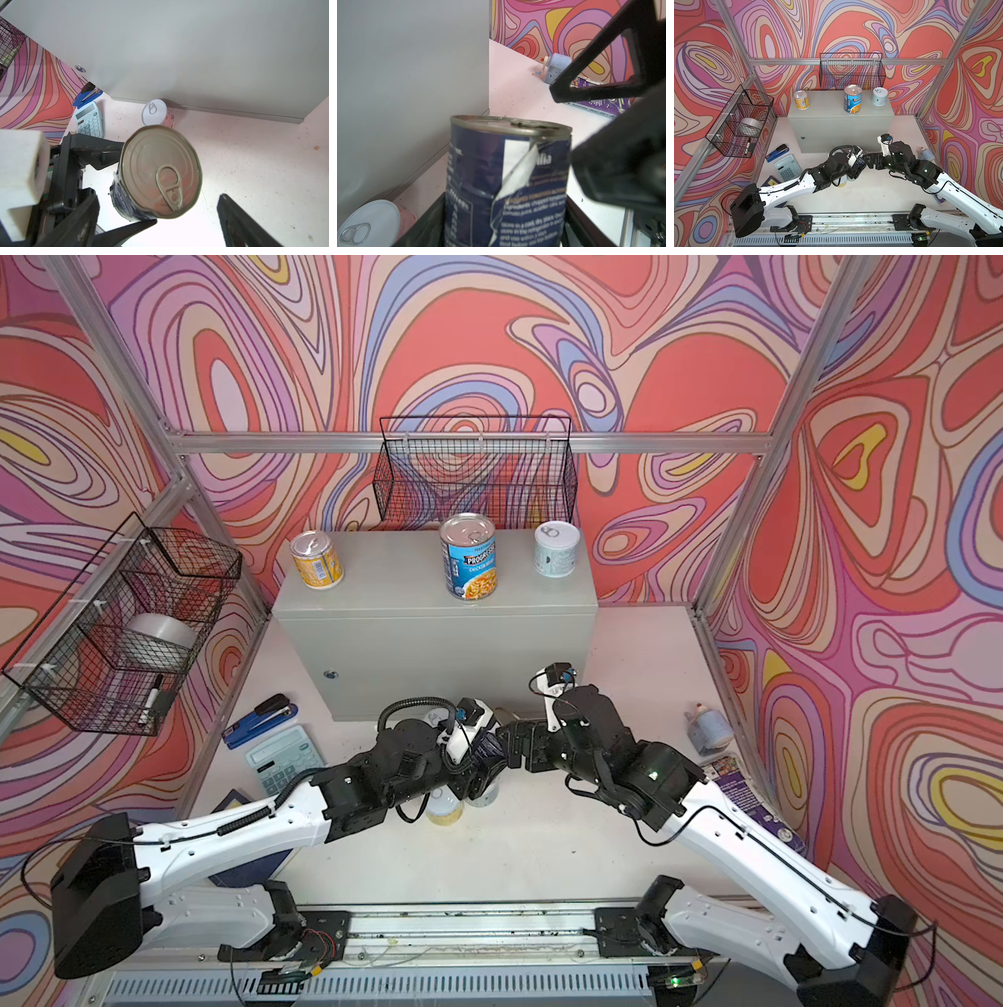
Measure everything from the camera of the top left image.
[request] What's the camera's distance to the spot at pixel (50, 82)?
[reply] The depth is 0.587 meters.
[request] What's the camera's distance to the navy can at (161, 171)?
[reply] The depth is 0.113 meters.
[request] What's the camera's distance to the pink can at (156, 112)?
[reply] The depth is 0.353 meters.
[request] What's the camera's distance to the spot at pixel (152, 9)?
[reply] The depth is 0.156 meters.
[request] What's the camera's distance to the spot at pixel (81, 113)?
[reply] The depth is 0.533 meters.
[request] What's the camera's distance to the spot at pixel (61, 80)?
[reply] The depth is 0.624 meters.
